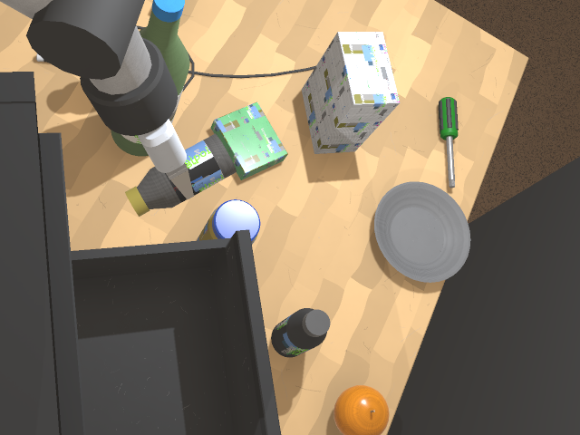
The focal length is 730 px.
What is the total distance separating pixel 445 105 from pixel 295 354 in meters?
0.455

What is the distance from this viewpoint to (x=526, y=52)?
216.8 centimetres

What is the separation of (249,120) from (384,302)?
12.23 inches

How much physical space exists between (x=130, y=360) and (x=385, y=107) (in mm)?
465

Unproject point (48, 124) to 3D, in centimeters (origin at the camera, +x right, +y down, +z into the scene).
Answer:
(-31.3, -12.0, 94.1)

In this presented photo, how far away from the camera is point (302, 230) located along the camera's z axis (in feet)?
3.270

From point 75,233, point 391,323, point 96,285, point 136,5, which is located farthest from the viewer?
point 391,323

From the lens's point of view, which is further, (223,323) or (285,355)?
(285,355)

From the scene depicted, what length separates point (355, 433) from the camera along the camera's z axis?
87.8 centimetres

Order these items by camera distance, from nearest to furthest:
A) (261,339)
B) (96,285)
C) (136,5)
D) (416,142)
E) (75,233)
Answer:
(136,5)
(261,339)
(96,285)
(75,233)
(416,142)

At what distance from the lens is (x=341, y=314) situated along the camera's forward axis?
97.4 centimetres

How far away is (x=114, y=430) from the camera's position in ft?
2.062

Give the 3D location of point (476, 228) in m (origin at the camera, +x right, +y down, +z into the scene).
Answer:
(0.437, 0.027, 1.703)

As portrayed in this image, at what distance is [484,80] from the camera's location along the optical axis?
117.2 cm

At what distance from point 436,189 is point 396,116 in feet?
0.435

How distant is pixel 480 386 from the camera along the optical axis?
1277 mm

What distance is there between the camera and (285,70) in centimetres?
107.0

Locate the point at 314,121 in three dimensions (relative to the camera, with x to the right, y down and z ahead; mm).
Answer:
(35, -135, 1027)

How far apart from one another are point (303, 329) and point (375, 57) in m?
0.358

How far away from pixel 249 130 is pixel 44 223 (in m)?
0.638

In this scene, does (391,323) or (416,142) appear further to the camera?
(416,142)

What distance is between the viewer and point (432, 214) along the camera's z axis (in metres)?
1.059

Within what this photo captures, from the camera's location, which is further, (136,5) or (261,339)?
(261,339)
